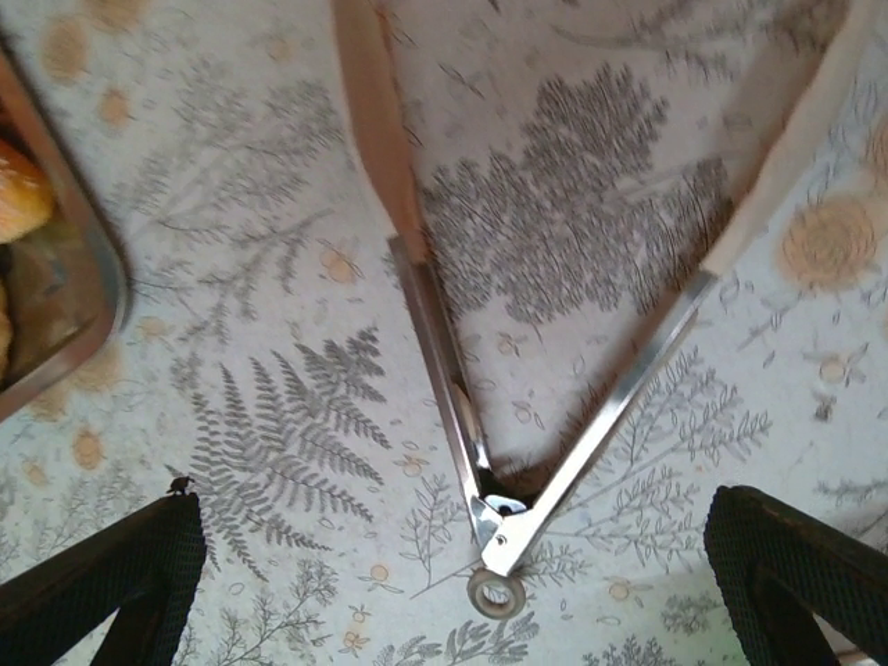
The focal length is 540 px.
Q1. Should a rope on the tray lip near (45, 144) be pulled leftwards to centre it in the frame?
A1. no

Q2. Which way should the camera pan to push the oval sesame bun near (25, 190) further from the centre of the view, left or right?
A2. right

